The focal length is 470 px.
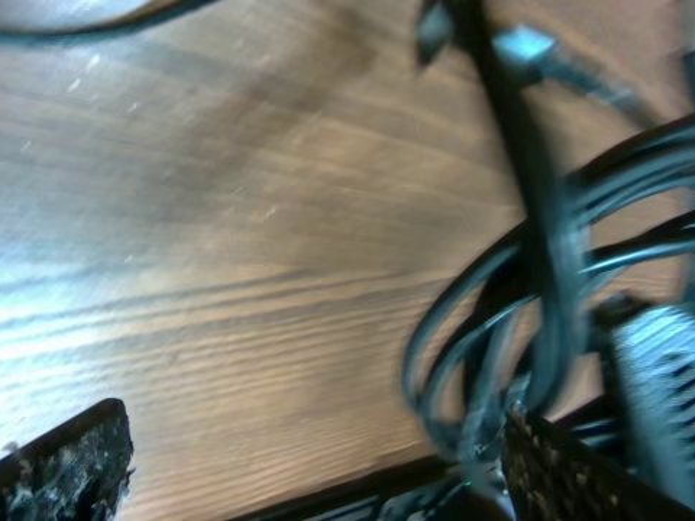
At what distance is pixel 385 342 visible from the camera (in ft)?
1.093

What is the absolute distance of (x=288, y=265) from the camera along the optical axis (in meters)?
0.250

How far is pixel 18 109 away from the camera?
15.2 centimetres

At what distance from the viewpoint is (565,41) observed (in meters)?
0.287

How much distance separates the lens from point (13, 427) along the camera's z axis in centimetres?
20.6

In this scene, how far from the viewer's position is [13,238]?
0.170m

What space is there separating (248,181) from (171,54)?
0.204ft

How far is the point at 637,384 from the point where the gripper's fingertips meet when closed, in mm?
103

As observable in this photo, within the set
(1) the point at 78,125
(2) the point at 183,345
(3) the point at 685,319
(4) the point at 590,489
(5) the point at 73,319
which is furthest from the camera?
(2) the point at 183,345

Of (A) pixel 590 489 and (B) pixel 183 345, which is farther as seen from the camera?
(B) pixel 183 345

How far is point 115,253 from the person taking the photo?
194 millimetres

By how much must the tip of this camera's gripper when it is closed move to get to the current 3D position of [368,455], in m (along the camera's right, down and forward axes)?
(0.023, 0.130, 0.302)

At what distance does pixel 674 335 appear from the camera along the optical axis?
0.139 m

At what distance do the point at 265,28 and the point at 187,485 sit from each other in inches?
10.45

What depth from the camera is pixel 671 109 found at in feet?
1.307

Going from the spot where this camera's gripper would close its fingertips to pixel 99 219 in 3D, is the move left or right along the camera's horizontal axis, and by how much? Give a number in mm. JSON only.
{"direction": "left", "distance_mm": 94}

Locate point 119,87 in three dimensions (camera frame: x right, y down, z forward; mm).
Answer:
(-83, -63, 166)

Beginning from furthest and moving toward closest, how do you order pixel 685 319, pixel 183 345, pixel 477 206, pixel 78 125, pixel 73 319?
pixel 477 206
pixel 183 345
pixel 73 319
pixel 78 125
pixel 685 319

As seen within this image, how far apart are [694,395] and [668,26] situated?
0.310m

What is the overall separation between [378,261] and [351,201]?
0.050 m

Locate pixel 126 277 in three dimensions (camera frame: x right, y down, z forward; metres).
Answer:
(-0.097, 0.007, 0.202)

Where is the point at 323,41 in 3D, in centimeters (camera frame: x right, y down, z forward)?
(-1.1, -9.5, 20.2)

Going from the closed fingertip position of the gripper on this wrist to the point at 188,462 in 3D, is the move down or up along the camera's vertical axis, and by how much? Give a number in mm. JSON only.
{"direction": "down", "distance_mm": 89}

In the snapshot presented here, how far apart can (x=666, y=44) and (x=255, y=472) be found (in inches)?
16.70

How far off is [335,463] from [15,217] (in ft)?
0.970

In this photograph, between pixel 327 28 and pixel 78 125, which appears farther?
pixel 327 28

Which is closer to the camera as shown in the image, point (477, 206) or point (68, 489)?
point (68, 489)
